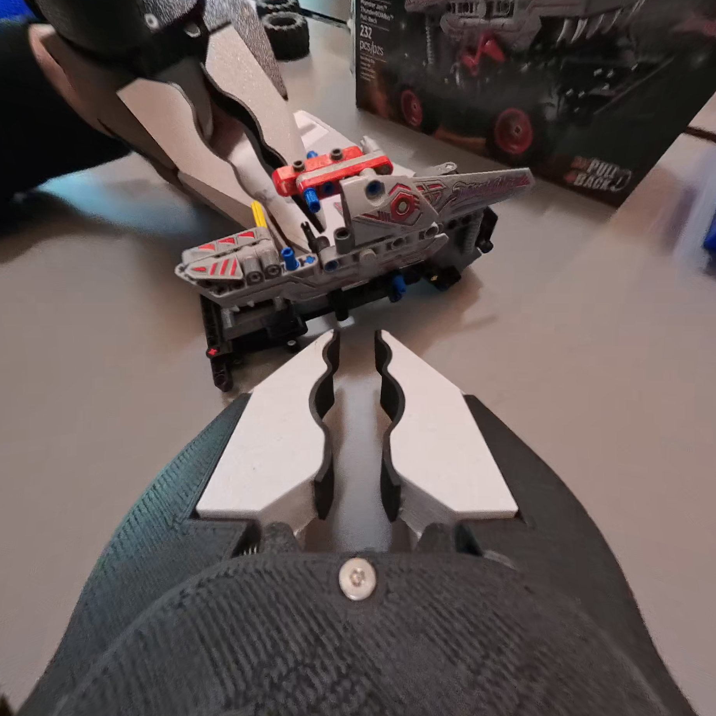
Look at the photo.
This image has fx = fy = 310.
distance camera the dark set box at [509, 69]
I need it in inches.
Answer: 9.0
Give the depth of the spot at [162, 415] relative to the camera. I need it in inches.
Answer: 6.8
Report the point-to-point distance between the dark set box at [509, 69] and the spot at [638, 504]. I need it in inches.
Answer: 11.5
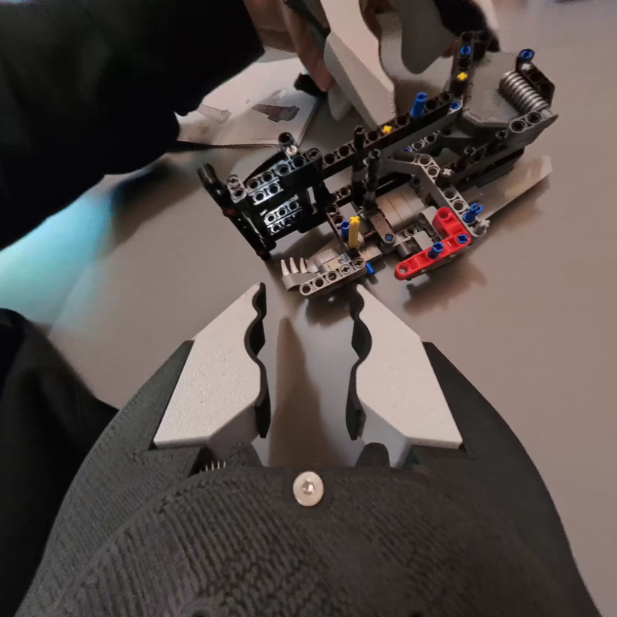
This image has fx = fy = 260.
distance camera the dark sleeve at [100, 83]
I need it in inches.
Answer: 7.4
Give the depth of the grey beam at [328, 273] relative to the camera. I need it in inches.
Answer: 5.8
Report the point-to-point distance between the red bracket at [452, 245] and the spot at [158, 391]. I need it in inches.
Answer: 5.5
